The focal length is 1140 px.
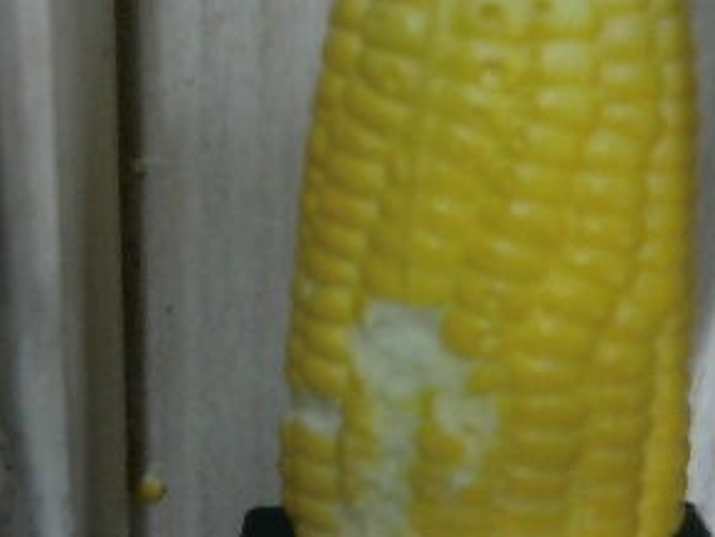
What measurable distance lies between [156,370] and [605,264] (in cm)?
10.2

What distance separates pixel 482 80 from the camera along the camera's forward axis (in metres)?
0.111

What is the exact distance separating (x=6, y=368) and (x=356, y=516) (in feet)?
0.142

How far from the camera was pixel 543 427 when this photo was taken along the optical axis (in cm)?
12.1

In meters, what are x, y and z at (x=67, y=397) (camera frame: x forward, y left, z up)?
(0.140, 0.035, -0.015)

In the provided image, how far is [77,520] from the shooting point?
0.490 feet

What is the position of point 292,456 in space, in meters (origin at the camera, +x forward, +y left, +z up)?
(0.136, 0.008, -0.022)

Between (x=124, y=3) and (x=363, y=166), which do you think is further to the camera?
(x=124, y=3)

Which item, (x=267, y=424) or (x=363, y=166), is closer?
(x=363, y=166)

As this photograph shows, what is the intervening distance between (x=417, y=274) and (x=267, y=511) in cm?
5.2

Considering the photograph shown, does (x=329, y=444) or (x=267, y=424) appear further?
(x=267, y=424)

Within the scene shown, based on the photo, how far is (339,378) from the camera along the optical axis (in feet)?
0.417

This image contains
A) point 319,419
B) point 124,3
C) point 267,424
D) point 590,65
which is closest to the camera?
point 590,65

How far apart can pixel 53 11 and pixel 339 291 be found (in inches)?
1.69

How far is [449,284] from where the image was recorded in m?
0.118

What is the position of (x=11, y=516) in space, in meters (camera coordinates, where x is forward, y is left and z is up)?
(0.143, 0.042, -0.030)

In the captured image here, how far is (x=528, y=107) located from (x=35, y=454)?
0.239 feet

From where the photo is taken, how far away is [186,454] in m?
0.205

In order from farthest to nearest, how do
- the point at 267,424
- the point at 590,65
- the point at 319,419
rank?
the point at 267,424 → the point at 319,419 → the point at 590,65

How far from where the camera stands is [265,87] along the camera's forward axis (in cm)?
17.8

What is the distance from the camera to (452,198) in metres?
0.116

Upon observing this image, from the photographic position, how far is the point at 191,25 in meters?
0.173
